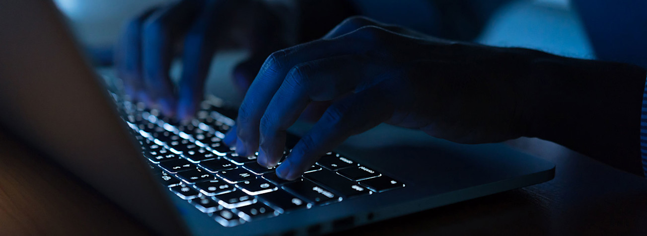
<question>longest dimension the keyboard key at pixel column 337, row 184
Measure in millimeters. Use a full sentence.</question>
<answer>Tip to tip, the keyboard key at pixel column 337, row 184 measures about 39 mm.</answer>
<question>Estimate how far the keyboard key at pixel column 337, row 184 lies from the laptop keyboard at pixel column 237, row 174 in the physical scene. Measure in millimeters. Use a full sentence.</question>
<answer>The Euclidean distance from the laptop keyboard at pixel column 237, row 174 to the keyboard key at pixel column 337, row 184 measures 63 mm.</answer>
